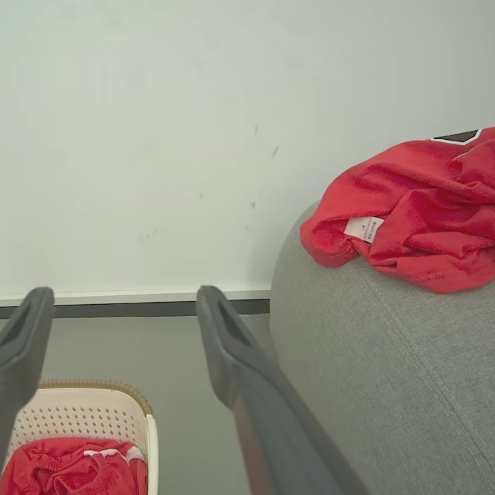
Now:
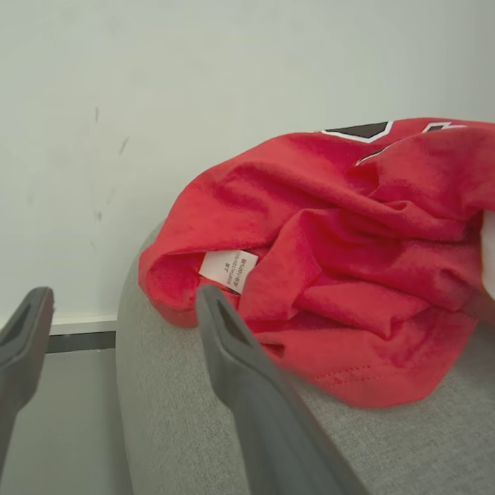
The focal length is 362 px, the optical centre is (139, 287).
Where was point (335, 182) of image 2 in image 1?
[435, 172]
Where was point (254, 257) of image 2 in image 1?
[381, 220]
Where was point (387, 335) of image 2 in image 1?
[460, 256]
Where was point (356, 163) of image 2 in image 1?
[453, 159]
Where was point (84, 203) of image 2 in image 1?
[243, 196]
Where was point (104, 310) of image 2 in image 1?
[253, 281]
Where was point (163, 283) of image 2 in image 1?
[320, 239]
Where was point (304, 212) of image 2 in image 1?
[413, 191]
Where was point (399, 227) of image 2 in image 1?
[473, 197]
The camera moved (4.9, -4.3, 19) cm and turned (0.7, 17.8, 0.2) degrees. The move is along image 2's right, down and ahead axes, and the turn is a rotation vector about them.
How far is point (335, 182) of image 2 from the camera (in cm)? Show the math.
Same point in image 1: (435, 172)
Lens distortion: too large to triangulate
Depth ≈ 19.9 cm
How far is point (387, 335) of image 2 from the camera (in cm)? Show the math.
Same point in image 1: (460, 256)
Lens distortion: too large to triangulate
Depth ≈ 15.9 cm
